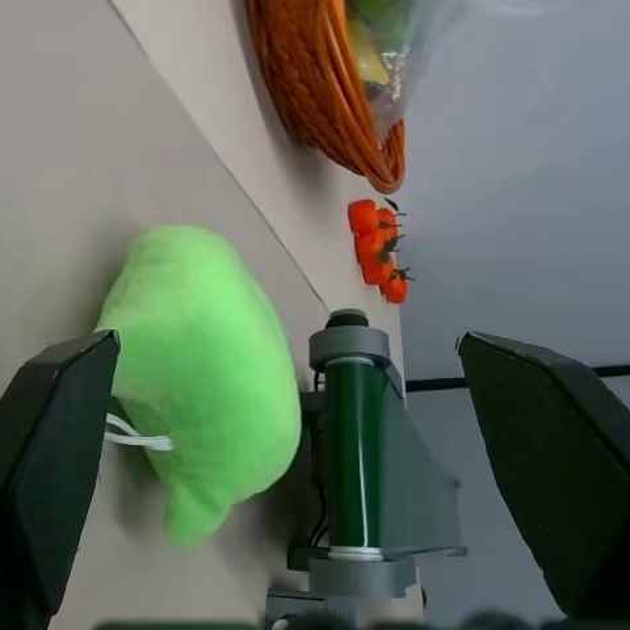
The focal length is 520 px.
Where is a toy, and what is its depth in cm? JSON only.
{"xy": [204, 369], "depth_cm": 14.5}
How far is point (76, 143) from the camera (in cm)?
16.0
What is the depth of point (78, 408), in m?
0.079
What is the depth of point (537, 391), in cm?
7.8
